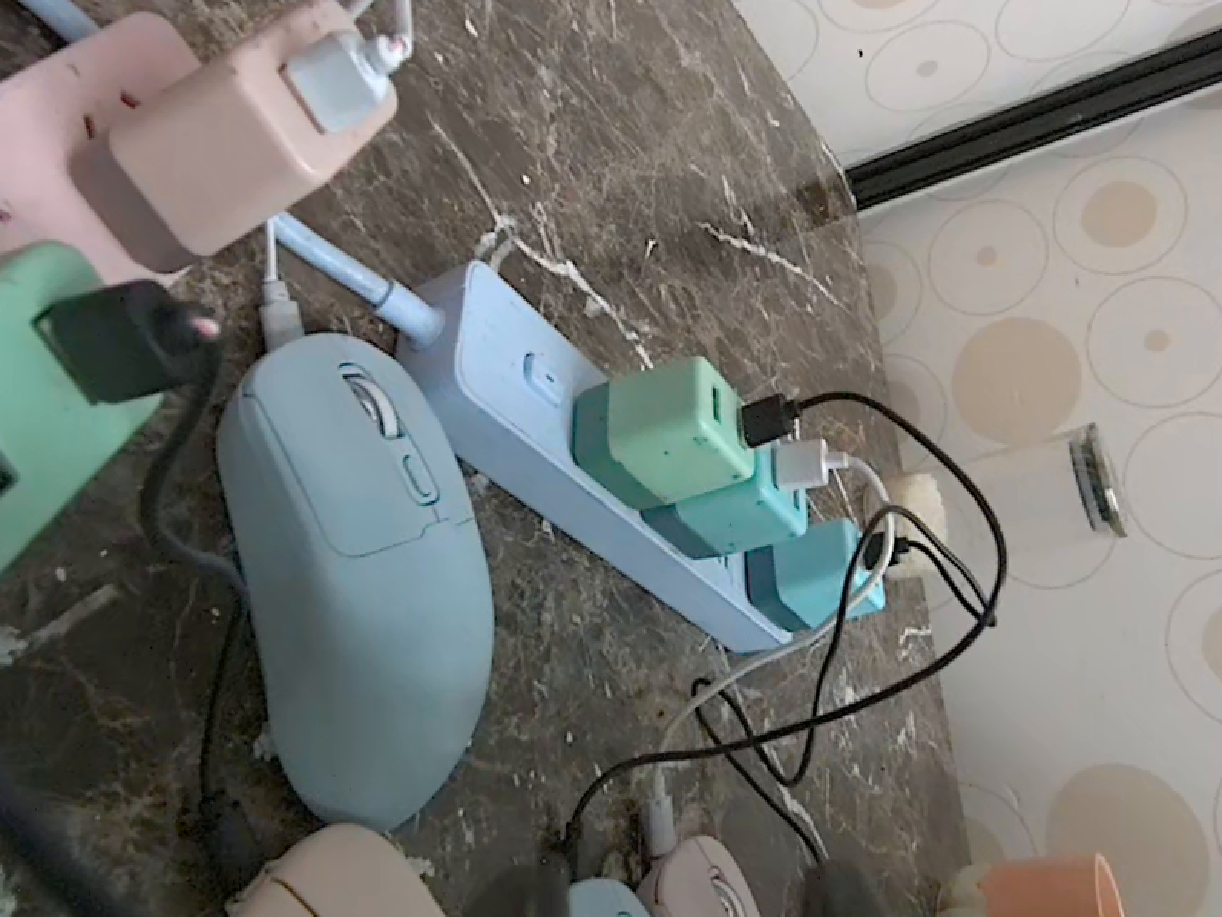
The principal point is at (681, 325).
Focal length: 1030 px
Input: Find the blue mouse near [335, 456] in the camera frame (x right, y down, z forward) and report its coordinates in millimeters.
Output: (-76, 25, 231)
